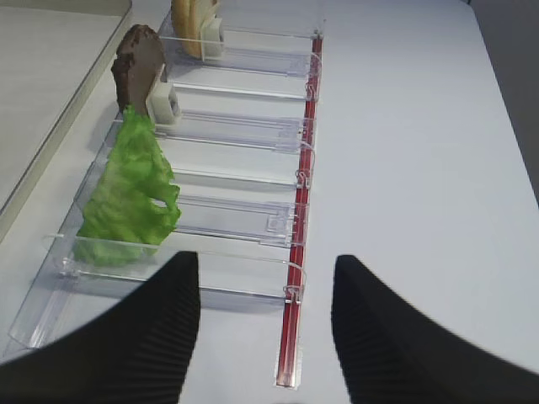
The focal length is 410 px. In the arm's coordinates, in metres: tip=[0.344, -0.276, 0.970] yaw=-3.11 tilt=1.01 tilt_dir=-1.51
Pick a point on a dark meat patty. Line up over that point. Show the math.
Dark meat patty: at (137, 71)
Going straight down, the gripper lands at: (278, 390)
Gap right in the image: about -0.110 m
Gap up in the image: about 0.220 m
Image right, in the arm's axes = (cos(yaw), sin(yaw)) = (cos(-3.11), sin(-3.11)) = (-1.000, -0.032)
Image up, in the arm's axes = (-sin(yaw), cos(yaw)) = (0.032, -1.000)
Move = gap right * image right + gap up * image up = -0.110 * (-1.000, -0.032) + 0.220 * (0.032, -1.000) = (0.117, -0.216) m
New position = tip + move = (0.344, -0.276) + (0.117, -0.216) = (0.461, -0.492) m
Distance to move = sqrt(0.117^2 + (-0.216)^2) = 0.246 m
Lined up before moving (within 0.02 m)? 0.246 >= 0.02, so no
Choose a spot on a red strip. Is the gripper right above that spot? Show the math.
Red strip: at (296, 252)
Going straight down, the gripper lands at: (278, 390)
Gap right in the image: about 0.015 m
Gap up in the image: about 0.098 m
Image right, in the arm's axes = (cos(yaw), sin(yaw)) = (cos(-3.11), sin(-3.11)) = (-1.000, -0.032)
Image up, in the arm's axes = (-sin(yaw), cos(yaw)) = (0.032, -1.000)
Move = gap right * image right + gap up * image up = 0.015 * (-1.000, -0.032) + 0.098 * (0.032, -1.000) = (-0.012, -0.098) m
New position = tip + move = (0.344, -0.276) + (-0.012, -0.098) = (0.332, -0.374) m
Distance to move = sqrt((-0.012)^2 + (-0.098)^2) = 0.099 m
Lined up (within 0.02 m)? 0.099 >= 0.02, so no
